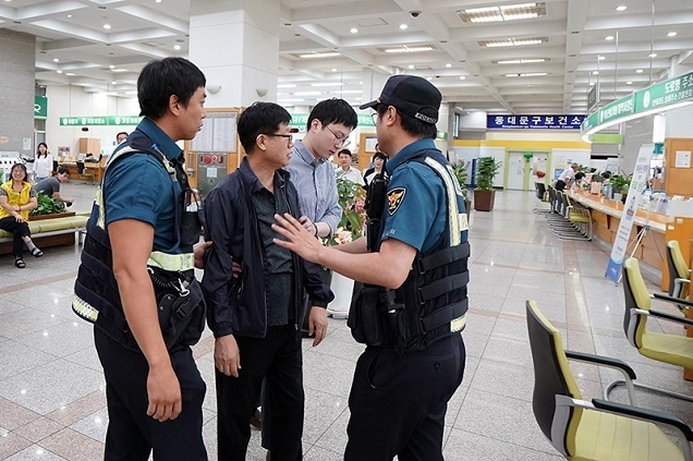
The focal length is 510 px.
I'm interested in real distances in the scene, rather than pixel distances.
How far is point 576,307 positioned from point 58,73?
1874 centimetres

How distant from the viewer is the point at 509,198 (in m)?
20.1

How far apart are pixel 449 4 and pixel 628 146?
12.6 m

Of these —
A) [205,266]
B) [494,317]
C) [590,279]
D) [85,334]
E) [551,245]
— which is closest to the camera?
[205,266]

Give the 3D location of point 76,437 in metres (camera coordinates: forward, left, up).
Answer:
(2.32, 1.23, -0.95)

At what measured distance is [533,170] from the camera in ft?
83.7

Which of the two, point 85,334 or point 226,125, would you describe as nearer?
point 85,334

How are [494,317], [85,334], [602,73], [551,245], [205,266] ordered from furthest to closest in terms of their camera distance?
[602,73]
[551,245]
[494,317]
[85,334]
[205,266]

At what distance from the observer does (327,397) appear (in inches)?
112

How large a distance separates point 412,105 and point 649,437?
1.49 m

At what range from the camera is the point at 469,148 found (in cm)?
2570

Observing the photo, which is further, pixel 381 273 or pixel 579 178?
pixel 579 178

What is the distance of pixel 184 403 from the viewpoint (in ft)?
4.35

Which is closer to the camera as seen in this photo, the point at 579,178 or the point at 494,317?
the point at 494,317

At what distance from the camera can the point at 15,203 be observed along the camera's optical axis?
20.3 feet

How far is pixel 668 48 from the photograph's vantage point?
32.4 feet

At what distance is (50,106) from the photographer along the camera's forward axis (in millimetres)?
19953

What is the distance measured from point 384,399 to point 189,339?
1.83 feet

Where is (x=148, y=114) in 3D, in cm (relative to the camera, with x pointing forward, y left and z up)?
(135, 53, 31)

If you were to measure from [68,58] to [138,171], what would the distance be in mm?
15772

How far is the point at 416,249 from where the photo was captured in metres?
1.29

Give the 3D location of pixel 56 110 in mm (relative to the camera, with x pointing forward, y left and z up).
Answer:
(20172, 11551, 4768)

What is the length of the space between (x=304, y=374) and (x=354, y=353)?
19.6 inches
